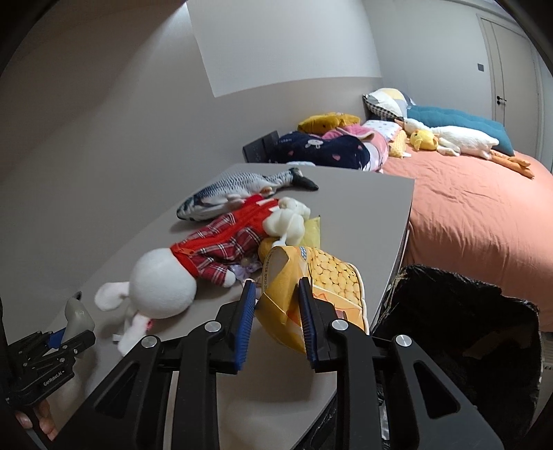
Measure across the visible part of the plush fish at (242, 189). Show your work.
Physical size ≈ 24.3 cm
Edges: (178, 207), (302, 174)
Size in pixels = √((302 - 178)² + (207 - 174)²) = 128 px
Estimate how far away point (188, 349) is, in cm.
6.2
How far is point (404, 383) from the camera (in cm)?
4.4
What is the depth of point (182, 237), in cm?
36.1
